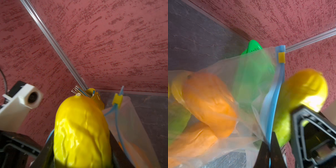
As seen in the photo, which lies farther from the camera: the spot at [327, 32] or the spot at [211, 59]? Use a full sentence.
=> Measured from the camera, the farther of the spot at [327, 32] and the spot at [211, 59] is the spot at [327, 32].
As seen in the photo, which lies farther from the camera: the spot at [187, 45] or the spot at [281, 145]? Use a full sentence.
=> Measured from the camera, the farther of the spot at [187, 45] and the spot at [281, 145] is the spot at [187, 45].
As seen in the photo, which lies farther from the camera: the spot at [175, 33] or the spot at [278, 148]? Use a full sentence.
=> Measured from the camera, the farther of the spot at [175, 33] and the spot at [278, 148] is the spot at [175, 33].
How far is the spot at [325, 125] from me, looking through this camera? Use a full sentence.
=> The distance between the camera and the spot at [325, 125] comes out to 0.085 metres.
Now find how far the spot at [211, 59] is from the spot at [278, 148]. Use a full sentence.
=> The real-world distance between the spot at [278, 148] and the spot at [211, 59] is approximately 0.400 metres.
